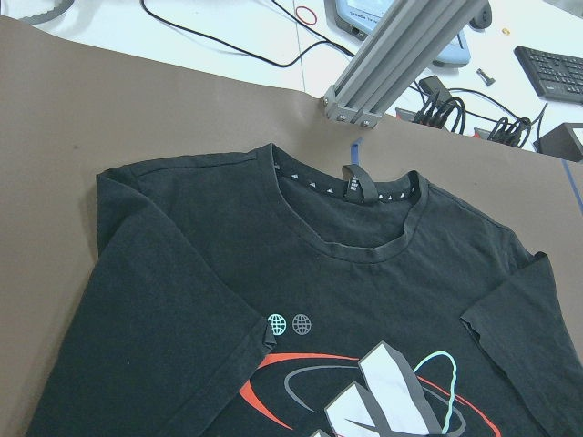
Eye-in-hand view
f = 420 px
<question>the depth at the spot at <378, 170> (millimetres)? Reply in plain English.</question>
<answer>From the viewpoint of this photo, the spot at <378, 170> is 486 mm away.</answer>
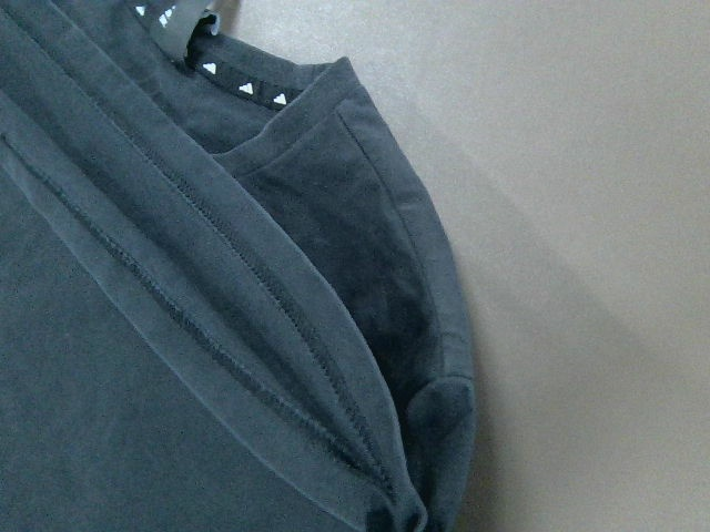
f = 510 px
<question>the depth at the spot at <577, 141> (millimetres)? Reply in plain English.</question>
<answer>From the viewpoint of this photo, the spot at <577, 141> is 210 mm away.</answer>
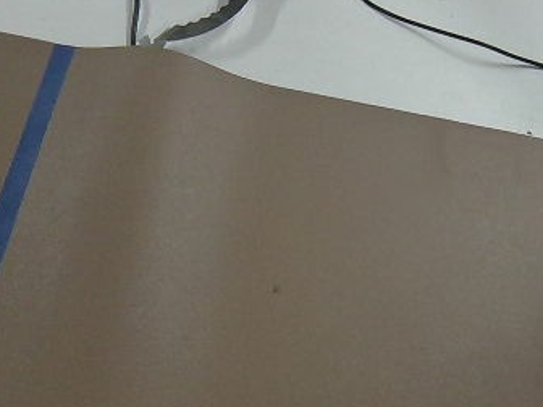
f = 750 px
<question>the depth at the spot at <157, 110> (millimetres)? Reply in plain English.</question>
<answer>From the viewpoint of this photo, the spot at <157, 110> is 381 mm away.</answer>
